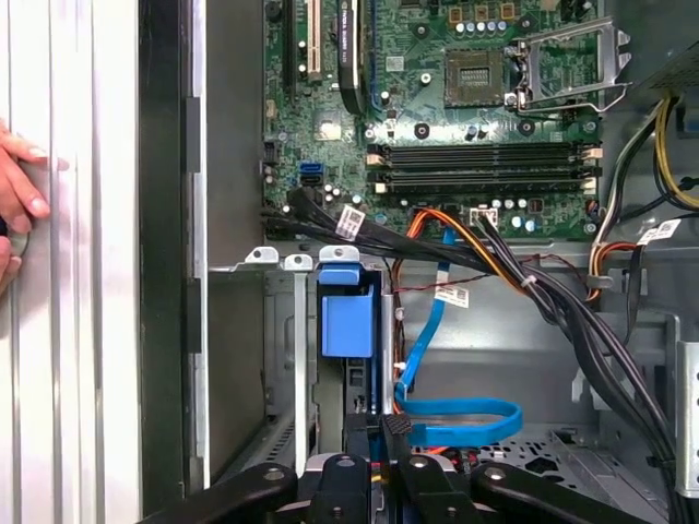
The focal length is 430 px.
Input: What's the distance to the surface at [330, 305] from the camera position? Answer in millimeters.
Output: 187 mm.
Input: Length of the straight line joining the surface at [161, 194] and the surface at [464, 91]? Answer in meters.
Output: 0.237 m.
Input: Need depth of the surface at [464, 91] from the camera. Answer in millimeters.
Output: 317 mm.
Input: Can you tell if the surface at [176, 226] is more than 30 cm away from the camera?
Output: No.
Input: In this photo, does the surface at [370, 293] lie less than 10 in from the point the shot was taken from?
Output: Yes.
